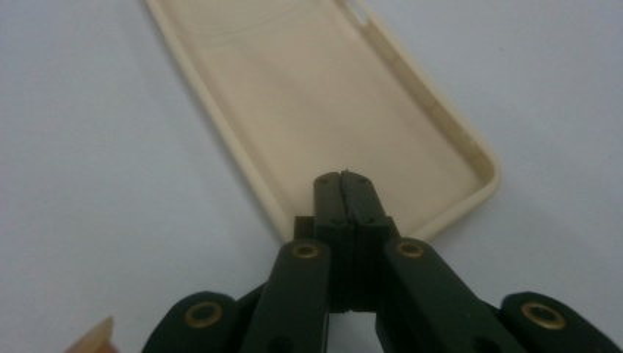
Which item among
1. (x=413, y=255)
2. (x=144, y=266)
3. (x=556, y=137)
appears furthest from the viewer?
(x=556, y=137)

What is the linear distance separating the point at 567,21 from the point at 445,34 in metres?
0.08

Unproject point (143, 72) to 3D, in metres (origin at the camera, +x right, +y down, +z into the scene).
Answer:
(-0.086, -0.053, 0.162)

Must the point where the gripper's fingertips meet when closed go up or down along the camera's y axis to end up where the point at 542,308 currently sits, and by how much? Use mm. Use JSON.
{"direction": "down", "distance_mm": 17}

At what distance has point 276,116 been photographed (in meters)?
0.14

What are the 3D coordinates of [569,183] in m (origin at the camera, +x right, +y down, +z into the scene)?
(0.126, 0.003, 0.154)

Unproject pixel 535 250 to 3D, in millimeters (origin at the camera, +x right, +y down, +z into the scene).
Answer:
(101, 34, 142)

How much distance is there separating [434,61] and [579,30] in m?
0.10

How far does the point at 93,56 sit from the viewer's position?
0.16m

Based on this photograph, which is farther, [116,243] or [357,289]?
[116,243]

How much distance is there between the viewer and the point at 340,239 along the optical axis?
0.253ft

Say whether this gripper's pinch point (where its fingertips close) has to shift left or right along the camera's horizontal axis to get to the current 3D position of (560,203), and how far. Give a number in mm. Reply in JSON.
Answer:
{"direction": "right", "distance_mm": 110}

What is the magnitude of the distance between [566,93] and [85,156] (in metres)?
0.25

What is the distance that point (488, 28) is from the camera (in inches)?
7.26

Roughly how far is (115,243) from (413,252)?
0.12 m

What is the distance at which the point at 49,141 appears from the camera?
14.6 centimetres

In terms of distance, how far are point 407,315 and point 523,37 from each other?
0.20 metres

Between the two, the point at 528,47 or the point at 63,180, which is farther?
the point at 528,47

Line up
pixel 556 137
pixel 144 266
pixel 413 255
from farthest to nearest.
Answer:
pixel 556 137, pixel 144 266, pixel 413 255

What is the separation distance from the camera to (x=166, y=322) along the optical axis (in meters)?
0.05

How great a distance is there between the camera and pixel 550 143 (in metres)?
0.16

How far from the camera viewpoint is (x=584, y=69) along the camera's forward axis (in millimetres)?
179

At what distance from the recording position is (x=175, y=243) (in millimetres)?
135

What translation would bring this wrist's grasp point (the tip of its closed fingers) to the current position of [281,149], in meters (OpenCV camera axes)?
(-0.021, -0.018, 0.020)

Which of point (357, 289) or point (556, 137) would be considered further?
point (556, 137)

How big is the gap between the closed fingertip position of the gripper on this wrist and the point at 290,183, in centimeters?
2.3
